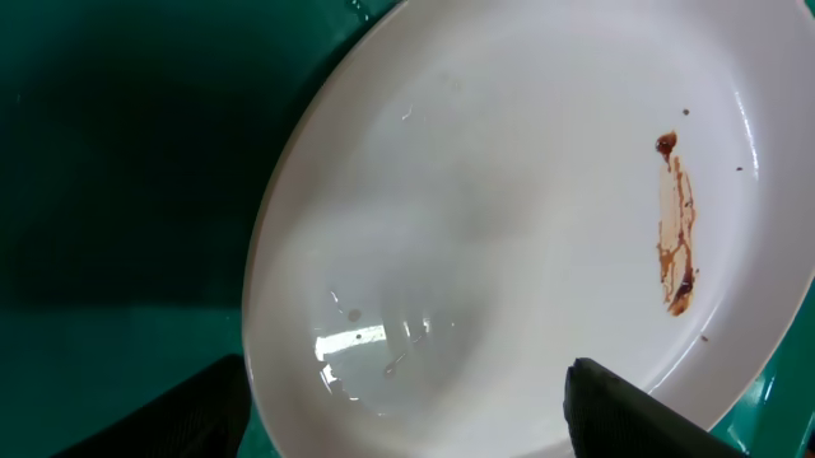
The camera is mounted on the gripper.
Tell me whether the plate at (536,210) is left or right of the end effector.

Right.

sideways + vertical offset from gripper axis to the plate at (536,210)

Right 4 cm / up 2 cm.

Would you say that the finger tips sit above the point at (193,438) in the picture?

Yes.

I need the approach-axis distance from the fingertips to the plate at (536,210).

Approximately 5 cm.

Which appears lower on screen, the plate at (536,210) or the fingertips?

The fingertips.

